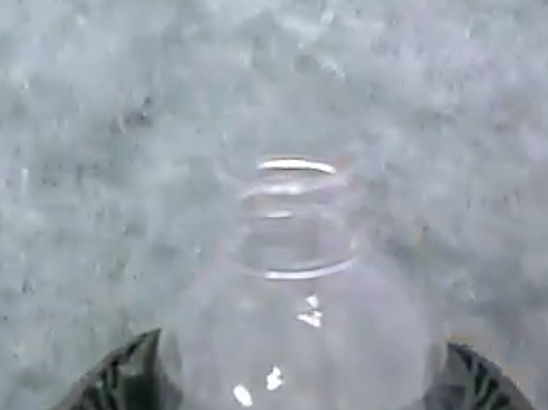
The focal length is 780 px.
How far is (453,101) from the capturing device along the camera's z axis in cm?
25.0

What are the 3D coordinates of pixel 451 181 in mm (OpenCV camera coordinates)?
(55, -7, 240)

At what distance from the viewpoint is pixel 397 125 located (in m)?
0.245

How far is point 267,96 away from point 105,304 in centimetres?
8.0

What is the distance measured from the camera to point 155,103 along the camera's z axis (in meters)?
0.241

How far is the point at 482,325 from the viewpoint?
226mm

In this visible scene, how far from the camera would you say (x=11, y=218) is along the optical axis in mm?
226

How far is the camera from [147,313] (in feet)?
0.719

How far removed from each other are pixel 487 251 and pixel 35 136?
13.8 cm

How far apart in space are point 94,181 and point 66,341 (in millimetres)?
46

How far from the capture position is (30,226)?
8.87 inches

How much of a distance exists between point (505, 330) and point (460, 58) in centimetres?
9.1

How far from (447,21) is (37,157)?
0.137m

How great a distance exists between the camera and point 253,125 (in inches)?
9.48

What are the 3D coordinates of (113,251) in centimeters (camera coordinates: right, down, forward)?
(-4.5, 1.3, 22.5)

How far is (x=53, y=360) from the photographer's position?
21.4 cm

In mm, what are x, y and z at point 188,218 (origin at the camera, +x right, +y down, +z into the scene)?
(-25, 4, 229)

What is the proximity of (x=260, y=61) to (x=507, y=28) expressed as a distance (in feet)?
0.278
